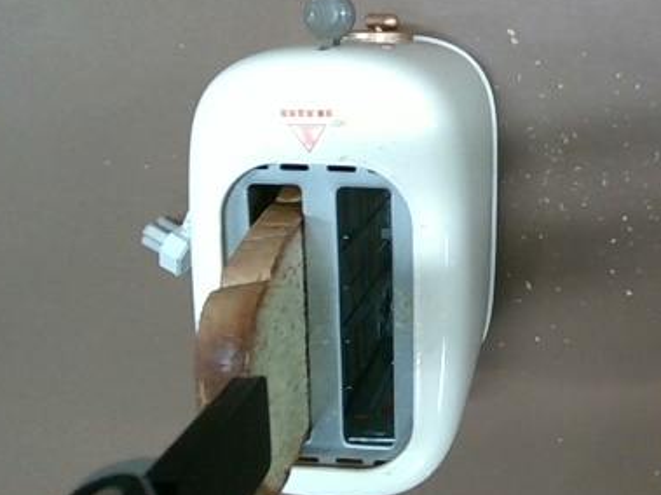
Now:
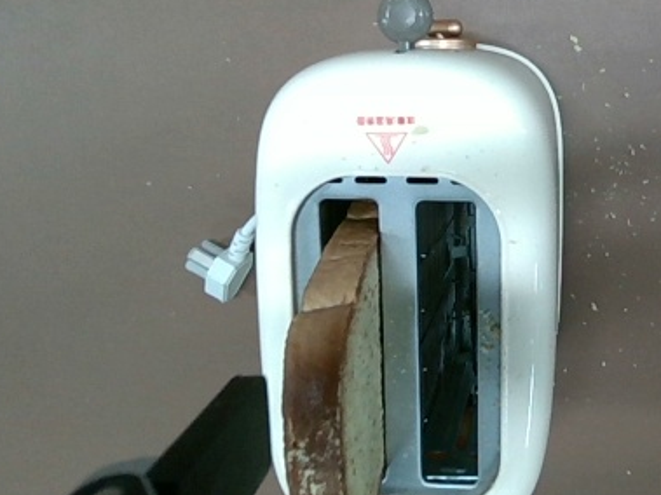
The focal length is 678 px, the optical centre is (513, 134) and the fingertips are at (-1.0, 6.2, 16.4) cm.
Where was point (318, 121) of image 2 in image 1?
[244, 112]
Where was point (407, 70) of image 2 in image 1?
[328, 66]
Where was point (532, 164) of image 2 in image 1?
[444, 155]
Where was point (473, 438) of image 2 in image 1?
[392, 404]
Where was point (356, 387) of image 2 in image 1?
[271, 356]
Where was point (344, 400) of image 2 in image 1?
[254, 366]
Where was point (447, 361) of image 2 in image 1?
[382, 334]
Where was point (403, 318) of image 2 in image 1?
[325, 294]
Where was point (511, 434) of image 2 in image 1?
[424, 401]
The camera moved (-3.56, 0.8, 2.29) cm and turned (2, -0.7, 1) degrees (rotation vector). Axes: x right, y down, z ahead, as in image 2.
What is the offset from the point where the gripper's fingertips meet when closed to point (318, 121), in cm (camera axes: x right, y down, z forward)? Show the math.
In image 1: (244, 112)
Lens distortion: small
Without the rotation = (244, 112) rotated by (-2, 0.7, -1) degrees = (254, 140)
Shift in x = 254 − 318 = -64 px
Pixels from centre = 254 − 513 = -259 px
Depth = (focal length × move right − pixels from centre × move ahead) / shift = (678 × (-3.56) − (-259) × 2.29) / (-64) = (-2413.68 − (-593.11)) / (-64) = -1820.57 / (-64) = 28.4 cm
Right of the camera = (x − centre x) × depth / focal length = (318 − 513) × 28.4 / 678 = -8.2 cm
Down from the camera = (y − centre y) × depth / focal length = (121 − 134) × 28.4 / 678 = -0.5 cm
From the fingertips = (right, down, depth) − fingertips = (-8.2, -0.5, 28.4) − (-1.0, 6.2, 16.4) = (-7.2, -6.7, 12.0) cm
Between the fingers? no
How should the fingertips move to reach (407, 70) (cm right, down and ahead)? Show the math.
In image 1: (328, 66)
Lens distortion: small
Without the rotation = (328, 66) rotated by (-2, 0.7, -1) degrees = (336, 93)
Shift in x = 336 − 407 = -71 px
Pixels from centre = 336 − 513 = -177 px
Depth = (focal length × move right − pixels from centre × move ahead) / shift = (678 × (-3.56) − (-177) × 2.29) / (-71) = (-2413.68 − (-405.33)) / (-71) = -2008.35 / (-71) = 28.3 cm
Right of the camera = (x − centre x) × depth / focal length = (407 − 513) × 28.3 / 678 = -4.4 cm
Down from the camera = (y − centre y) × depth / focal length = (70 − 134) × 28.3 / 678 = -2.7 cm
From the fingertips = (right, down, depth) − fingertips = (-4.4, -2.7, 28.3) − (-1.0, 6.2, 16.4) = (-3.4, -8.9, 11.9) cm
Between the fingers? no
